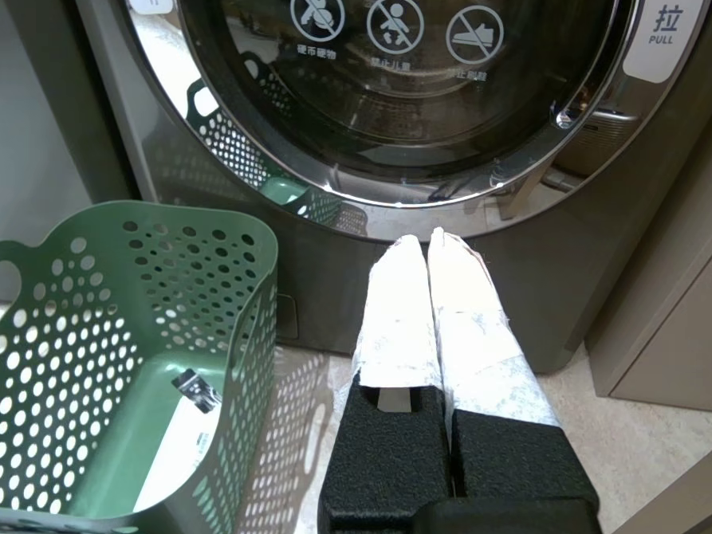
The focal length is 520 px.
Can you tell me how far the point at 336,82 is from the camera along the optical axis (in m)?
0.54

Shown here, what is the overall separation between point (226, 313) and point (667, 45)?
0.65 m

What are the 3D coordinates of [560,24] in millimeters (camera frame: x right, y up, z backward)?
(189, 223, -465)

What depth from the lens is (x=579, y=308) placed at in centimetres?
74.1

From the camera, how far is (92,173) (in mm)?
732

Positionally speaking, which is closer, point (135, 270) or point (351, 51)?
point (351, 51)

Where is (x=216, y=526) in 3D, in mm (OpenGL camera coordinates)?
(-155, -290, -584)

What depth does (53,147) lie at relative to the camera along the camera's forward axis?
2.280ft

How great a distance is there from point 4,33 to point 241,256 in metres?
0.36

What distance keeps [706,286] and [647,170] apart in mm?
202

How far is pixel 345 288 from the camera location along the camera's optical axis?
2.530ft

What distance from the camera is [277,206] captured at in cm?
65.6

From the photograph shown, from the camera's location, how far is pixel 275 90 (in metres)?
0.56

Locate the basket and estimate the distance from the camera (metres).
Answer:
(94, 357), 0.734 metres

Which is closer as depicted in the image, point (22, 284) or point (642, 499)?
point (22, 284)

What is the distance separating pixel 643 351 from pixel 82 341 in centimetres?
79.8

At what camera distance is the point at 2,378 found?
22.84 inches

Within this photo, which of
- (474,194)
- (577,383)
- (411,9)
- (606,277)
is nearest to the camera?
(411,9)
